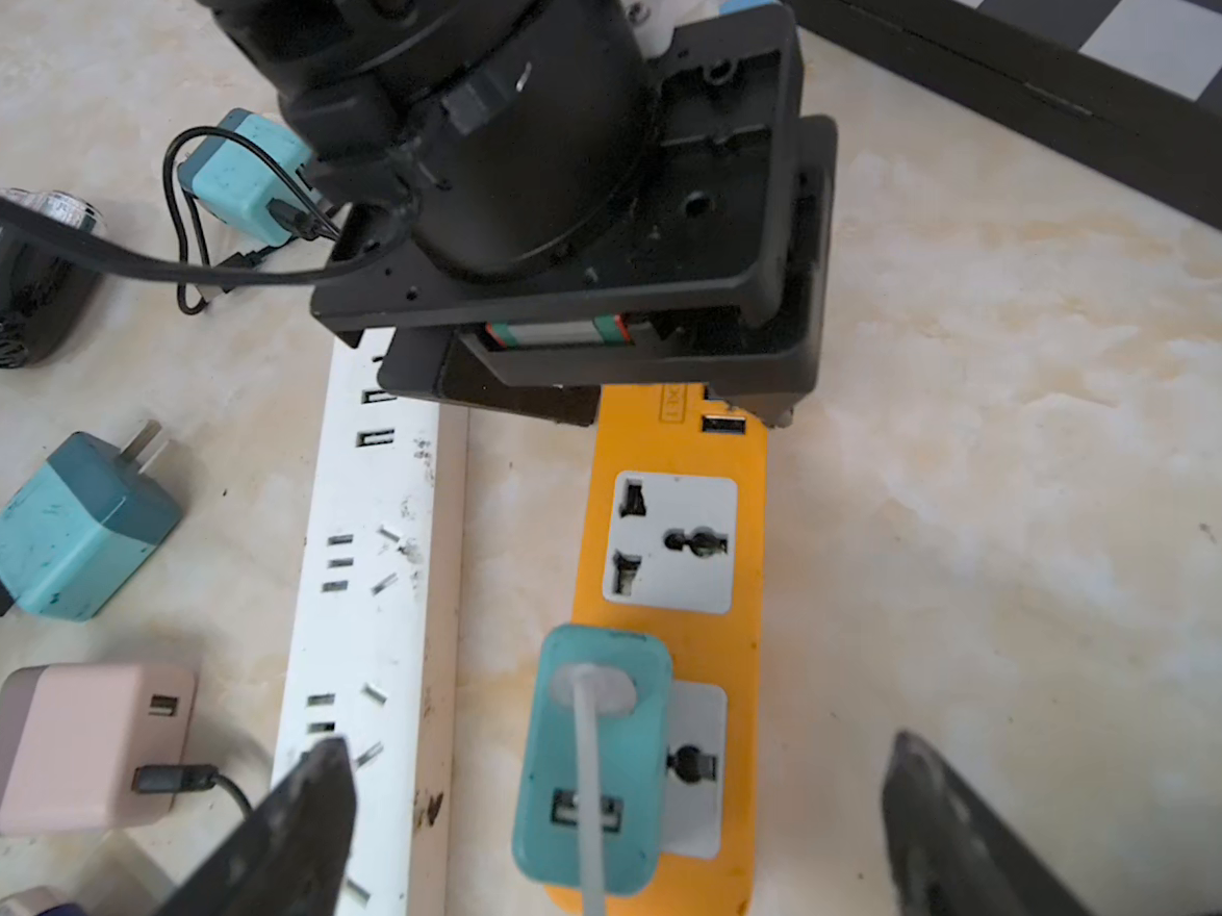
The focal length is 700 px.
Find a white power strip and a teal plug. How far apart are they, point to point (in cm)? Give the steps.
White power strip: pixel (373, 655), depth ≈ 19.3 cm
Teal plug: pixel (81, 525), depth ≈ 22.5 cm
Gap across the image ≈ 10.8 cm
Depth gap = 22.5 - 19.3 = 3.2 cm
Distance = √(gap across the image² + depth gap²) = √(10.8² + 3.2²) = 11.3 cm
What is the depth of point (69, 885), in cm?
20.5
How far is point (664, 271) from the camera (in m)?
0.110
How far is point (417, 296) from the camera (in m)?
0.134
